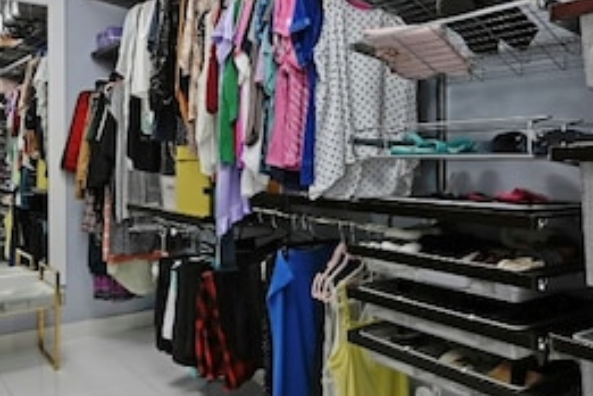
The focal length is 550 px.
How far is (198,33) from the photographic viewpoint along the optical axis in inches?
91.6

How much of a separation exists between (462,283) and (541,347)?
214 millimetres

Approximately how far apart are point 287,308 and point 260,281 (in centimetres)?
38

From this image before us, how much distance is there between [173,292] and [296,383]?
2.83 feet

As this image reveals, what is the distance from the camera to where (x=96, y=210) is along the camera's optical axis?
11.3ft

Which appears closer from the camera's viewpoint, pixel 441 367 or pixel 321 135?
pixel 441 367

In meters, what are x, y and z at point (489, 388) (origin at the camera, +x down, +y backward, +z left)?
(0.43, -1.36, -0.44)

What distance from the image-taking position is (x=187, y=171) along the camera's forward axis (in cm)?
263

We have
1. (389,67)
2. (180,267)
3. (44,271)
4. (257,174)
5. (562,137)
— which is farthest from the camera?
(44,271)

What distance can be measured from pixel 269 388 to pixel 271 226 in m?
0.79

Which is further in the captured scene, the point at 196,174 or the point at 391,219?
the point at 196,174

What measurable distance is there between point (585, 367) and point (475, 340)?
0.92 ft

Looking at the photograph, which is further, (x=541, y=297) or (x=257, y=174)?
(x=257, y=174)

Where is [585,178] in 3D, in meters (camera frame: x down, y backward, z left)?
(-0.04, -1.08, -0.55)

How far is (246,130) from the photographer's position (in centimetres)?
202

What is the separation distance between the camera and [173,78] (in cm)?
248

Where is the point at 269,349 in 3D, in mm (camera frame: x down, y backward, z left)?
(548, -2104, 110)

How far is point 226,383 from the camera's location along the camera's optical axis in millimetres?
2395

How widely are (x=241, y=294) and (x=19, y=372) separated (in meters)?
1.51

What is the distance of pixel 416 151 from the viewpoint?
1.61 metres

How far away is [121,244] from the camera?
3263 mm

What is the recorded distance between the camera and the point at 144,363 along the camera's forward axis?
10.4 ft

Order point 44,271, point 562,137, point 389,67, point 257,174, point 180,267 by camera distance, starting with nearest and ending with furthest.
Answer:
point 562,137
point 389,67
point 257,174
point 180,267
point 44,271
